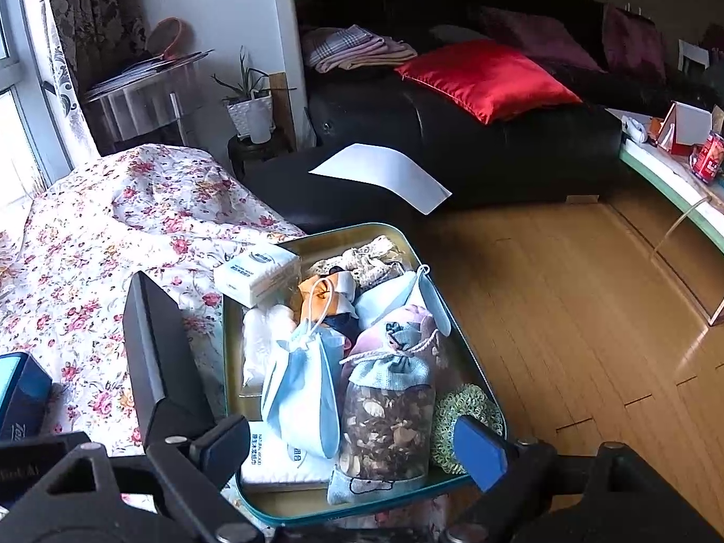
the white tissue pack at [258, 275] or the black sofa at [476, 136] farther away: black sofa
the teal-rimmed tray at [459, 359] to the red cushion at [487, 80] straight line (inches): 36.2
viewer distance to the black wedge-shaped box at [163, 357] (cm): 27.2
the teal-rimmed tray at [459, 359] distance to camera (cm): 31.0
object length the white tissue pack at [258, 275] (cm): 7.9
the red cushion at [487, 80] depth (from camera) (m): 0.866
